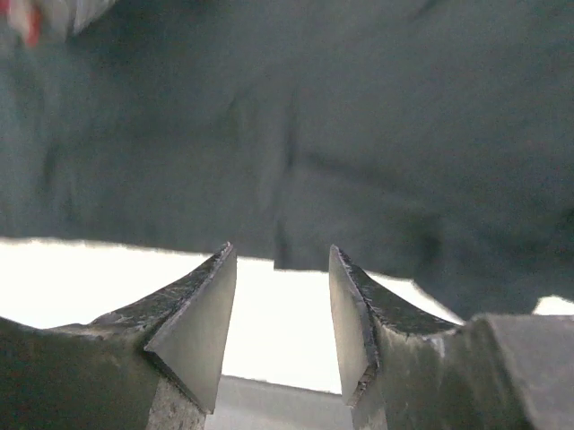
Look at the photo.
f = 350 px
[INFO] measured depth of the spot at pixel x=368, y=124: 0.226 meters
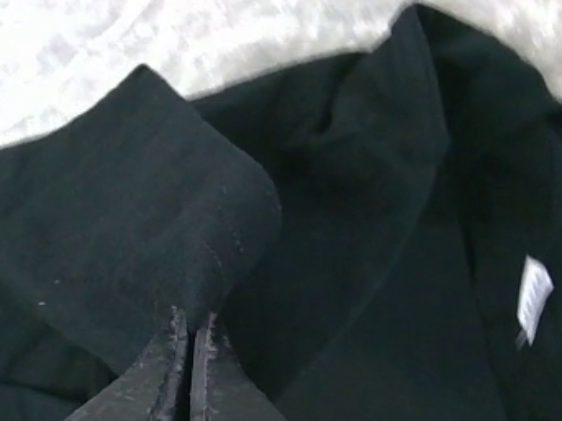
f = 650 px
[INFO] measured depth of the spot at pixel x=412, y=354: 0.302 meters
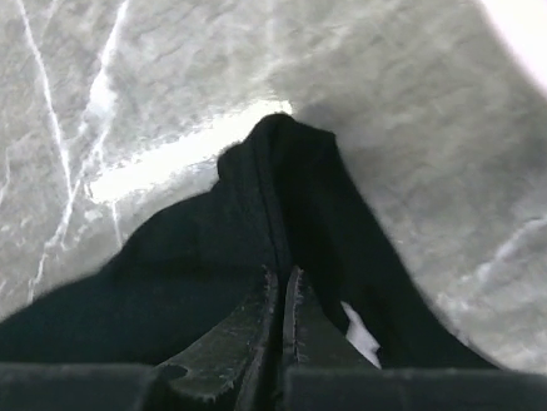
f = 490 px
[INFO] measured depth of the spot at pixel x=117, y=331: 0.243 meters
